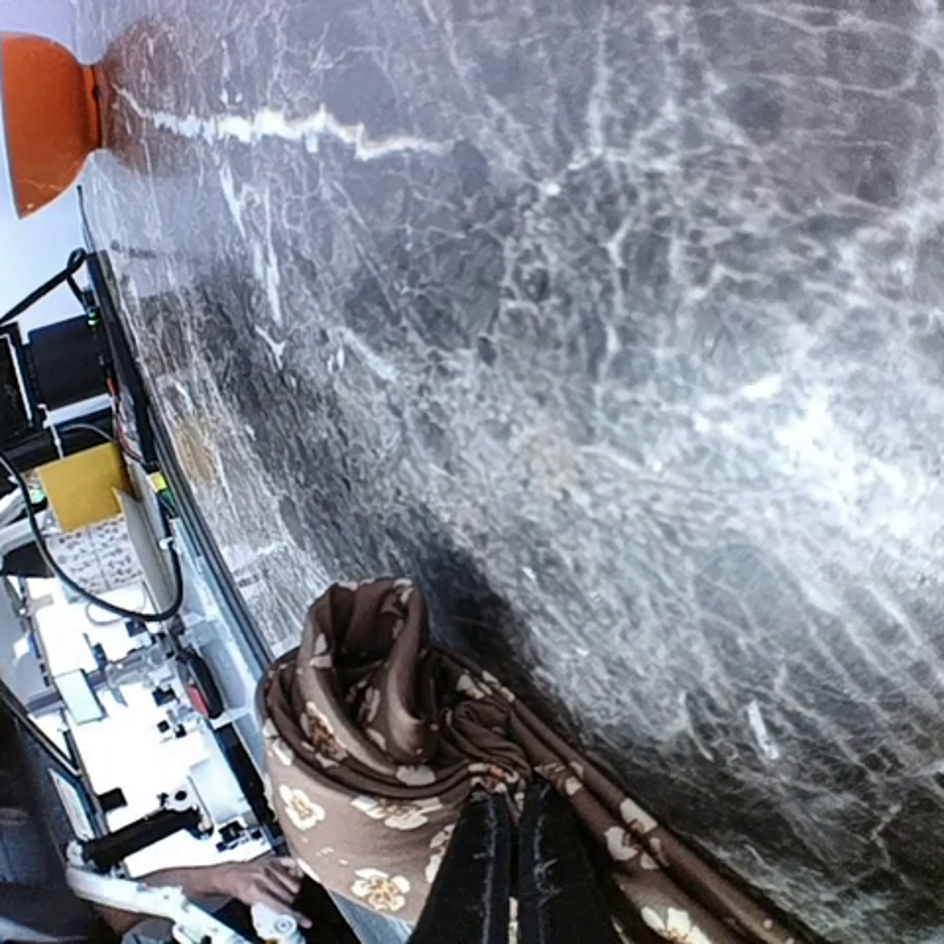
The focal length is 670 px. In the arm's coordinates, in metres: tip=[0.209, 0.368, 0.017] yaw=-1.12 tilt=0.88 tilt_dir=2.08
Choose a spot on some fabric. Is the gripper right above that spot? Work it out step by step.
Fabric: at (386, 728)
Going straight down, the gripper lands at: (554, 786)
Error right in the image ≈ -0.014 m
Error up in the image ≈ 0.017 m
Image right, in the arm's axes = (cos(yaw), sin(yaw)) = (cos(-1.12), sin(-1.12)) = (0.436, -0.900)
Image up, in the arm's axes = (-sin(yaw), cos(yaw)) = (0.900, 0.436)
Move = error right × image right + error up × image up = -0.014 × (0.436, -0.900) + 0.017 × (0.900, 0.436) = (0.009, 0.020) m
Target = tip + move = (0.209, 0.368) + (0.009, 0.020) = (0.218, 0.388) m
Length of the move = √(0.009² + 0.020²) = 0.022 m
Lined up (within 0.02 m)? 0.022 ≥ 0.02, so no
